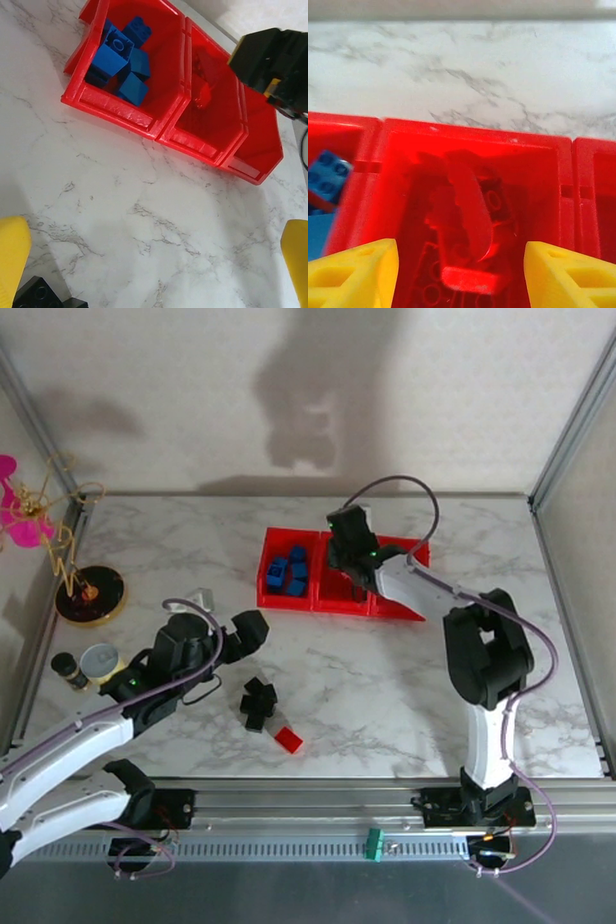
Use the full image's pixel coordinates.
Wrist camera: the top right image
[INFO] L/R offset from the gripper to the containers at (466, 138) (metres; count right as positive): 0.003
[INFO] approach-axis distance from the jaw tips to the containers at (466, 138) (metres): 0.076
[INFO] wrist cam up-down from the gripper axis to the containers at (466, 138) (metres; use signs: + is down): -0.017
